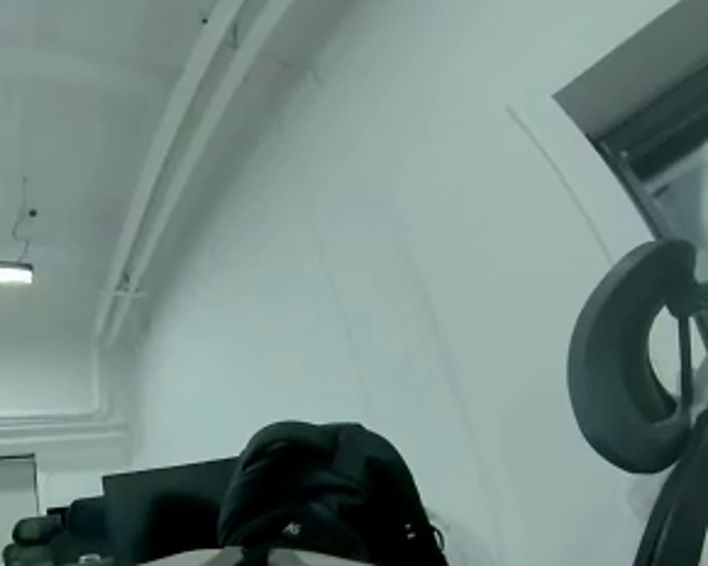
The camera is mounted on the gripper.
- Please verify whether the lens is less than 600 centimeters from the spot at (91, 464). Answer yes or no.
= yes
